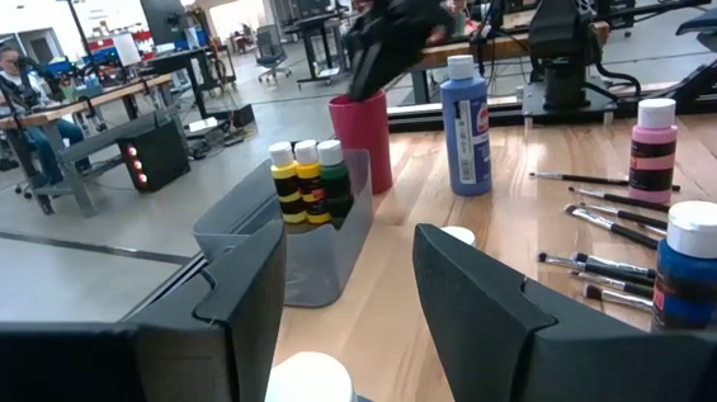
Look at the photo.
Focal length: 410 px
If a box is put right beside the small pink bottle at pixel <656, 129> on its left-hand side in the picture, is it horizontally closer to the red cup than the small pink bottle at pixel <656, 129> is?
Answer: Yes.
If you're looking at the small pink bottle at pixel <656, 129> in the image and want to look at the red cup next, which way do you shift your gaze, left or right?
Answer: Left.
